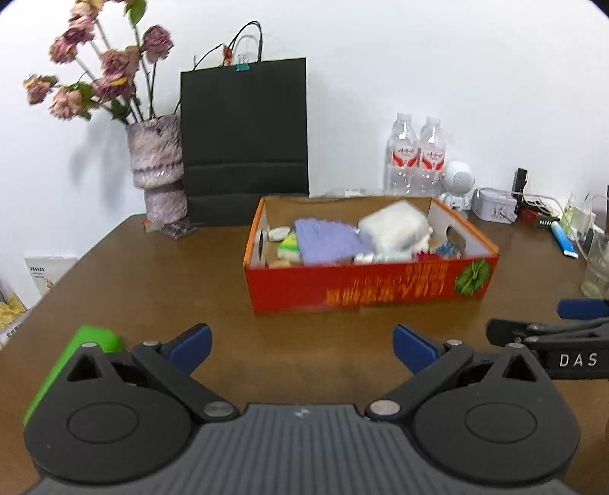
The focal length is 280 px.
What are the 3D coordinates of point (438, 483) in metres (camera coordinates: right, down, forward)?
(0.024, 0.040, 0.034)

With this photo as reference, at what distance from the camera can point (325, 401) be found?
0.755 ft

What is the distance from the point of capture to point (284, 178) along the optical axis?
0.517 m

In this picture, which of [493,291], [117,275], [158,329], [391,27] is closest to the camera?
[158,329]

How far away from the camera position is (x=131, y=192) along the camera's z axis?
649 mm

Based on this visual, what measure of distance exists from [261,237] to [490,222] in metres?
0.536

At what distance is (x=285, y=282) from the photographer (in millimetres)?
306

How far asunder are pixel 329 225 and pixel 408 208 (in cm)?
14.0

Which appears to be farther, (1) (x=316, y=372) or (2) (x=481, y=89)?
(2) (x=481, y=89)

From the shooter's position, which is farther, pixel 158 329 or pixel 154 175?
pixel 154 175

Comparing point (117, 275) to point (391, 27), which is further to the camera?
point (391, 27)

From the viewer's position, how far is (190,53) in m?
0.478

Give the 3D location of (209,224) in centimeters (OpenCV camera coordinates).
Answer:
(-19.4, -6.7, 55.9)

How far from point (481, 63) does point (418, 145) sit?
0.289 meters

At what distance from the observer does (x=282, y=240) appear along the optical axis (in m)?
0.487

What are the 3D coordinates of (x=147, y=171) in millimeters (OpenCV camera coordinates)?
(-319, -173, 499)

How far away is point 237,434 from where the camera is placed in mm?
50

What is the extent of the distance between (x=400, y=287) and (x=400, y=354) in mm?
205

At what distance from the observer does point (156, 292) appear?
369 millimetres

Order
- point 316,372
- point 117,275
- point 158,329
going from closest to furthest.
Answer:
point 316,372
point 158,329
point 117,275

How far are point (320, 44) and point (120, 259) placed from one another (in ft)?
1.926

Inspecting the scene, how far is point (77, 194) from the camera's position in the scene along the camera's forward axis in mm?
647

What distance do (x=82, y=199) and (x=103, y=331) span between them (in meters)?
0.653
